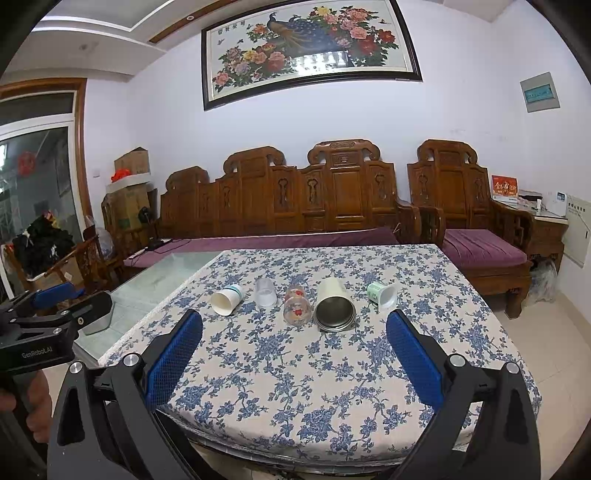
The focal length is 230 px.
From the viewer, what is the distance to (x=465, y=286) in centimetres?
53.2

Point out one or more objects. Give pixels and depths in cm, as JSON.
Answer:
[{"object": "cream cup", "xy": [334, 305], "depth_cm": 47.7}]

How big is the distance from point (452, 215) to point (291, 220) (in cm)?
120.7

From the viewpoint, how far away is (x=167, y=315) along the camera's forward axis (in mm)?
580

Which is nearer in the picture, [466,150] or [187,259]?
[187,259]

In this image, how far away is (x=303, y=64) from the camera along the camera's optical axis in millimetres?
1338

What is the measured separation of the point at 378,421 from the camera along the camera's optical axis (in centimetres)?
25.2

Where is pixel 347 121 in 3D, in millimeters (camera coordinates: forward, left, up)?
(1441, -391, 932)

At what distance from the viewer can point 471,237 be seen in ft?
3.55

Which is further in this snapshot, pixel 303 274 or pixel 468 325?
pixel 303 274

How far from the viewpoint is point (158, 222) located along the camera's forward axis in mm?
2022

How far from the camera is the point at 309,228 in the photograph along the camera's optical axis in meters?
1.64

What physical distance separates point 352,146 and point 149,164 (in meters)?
2.06

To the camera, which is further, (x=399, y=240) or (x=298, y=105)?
(x=298, y=105)

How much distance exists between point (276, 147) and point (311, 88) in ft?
1.83

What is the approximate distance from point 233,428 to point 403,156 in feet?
5.70

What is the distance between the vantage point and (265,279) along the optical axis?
0.65m

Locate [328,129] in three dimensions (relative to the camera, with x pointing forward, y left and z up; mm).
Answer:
(1495, -255, 879)
